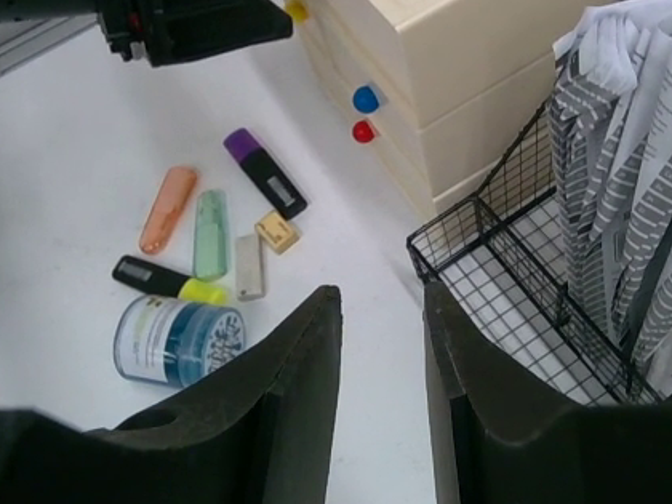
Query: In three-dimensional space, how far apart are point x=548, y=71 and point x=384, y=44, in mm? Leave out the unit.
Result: 116
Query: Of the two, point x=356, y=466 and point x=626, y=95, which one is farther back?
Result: point x=356, y=466
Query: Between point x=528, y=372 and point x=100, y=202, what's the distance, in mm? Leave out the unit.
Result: 572
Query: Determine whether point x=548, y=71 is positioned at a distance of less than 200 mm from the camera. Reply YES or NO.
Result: NO
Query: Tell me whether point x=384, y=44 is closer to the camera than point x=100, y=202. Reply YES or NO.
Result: YES
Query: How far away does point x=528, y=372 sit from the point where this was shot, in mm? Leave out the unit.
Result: 91
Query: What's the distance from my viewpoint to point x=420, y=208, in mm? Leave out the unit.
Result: 491
